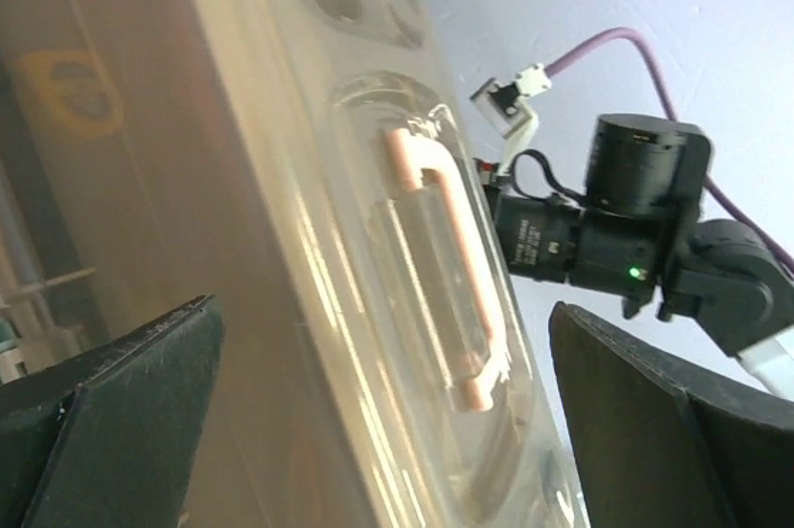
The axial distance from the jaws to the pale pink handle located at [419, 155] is 99 mm.
